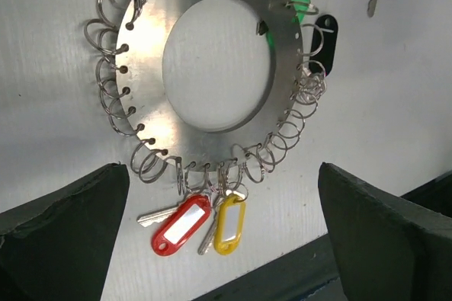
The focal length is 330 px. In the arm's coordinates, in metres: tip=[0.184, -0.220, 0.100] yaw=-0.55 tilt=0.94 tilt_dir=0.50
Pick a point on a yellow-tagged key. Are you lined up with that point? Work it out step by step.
Yellow-tagged key: at (232, 207)
Going straight down, the gripper lands at: (169, 152)
Offset right in the picture: about 0.049 m
Offset up in the picture: about -0.044 m
Picture right, in the arm's axes = (cos(yaw), sin(yaw)) = (cos(-0.55), sin(-0.55)) = (0.853, -0.523)
Picture up, in the arm's axes = (-sin(yaw), cos(yaw)) = (0.523, 0.853)
Move = offset right * picture right + offset up * picture up = 0.049 * (0.853, -0.523) + (-0.044) * (0.523, 0.853) = (0.019, -0.063) m
Target = tip + move = (0.184, -0.220) + (0.019, -0.063) = (0.203, -0.283) m
Length of the move = sqrt(0.019^2 + (-0.063)^2) = 0.066 m
Lined up (within 0.02 m)? 0.066 >= 0.02, so no
